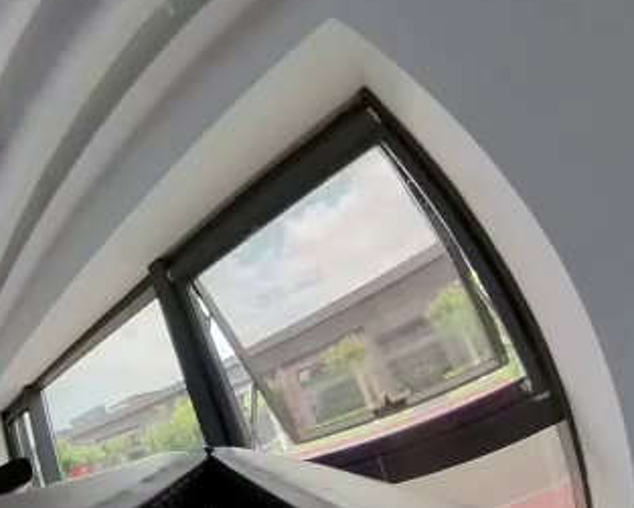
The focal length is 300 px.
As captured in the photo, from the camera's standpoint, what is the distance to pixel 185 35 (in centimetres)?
63.1

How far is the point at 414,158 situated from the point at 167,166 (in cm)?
59.9

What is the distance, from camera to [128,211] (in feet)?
2.353

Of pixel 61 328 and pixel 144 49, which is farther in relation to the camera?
pixel 61 328

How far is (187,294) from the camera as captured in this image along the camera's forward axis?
38.02 inches

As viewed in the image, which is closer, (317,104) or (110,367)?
(317,104)

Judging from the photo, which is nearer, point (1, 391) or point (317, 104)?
point (317, 104)

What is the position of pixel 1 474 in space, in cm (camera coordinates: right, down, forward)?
(-24.6, 18.3, 11.9)

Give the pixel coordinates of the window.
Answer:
(365, 324)

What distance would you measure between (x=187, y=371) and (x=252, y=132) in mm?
729

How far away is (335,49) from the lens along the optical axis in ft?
2.160

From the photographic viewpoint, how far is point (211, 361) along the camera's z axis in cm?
88.1

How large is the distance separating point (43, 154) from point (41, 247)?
18.63 inches

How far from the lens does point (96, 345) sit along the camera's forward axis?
1.144 metres

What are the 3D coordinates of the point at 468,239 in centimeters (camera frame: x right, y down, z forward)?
(34.3, -3.6, 71.3)

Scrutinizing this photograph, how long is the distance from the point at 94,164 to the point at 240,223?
49.1 cm

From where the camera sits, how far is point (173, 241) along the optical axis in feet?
3.080

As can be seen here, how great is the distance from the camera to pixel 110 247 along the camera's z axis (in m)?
0.770
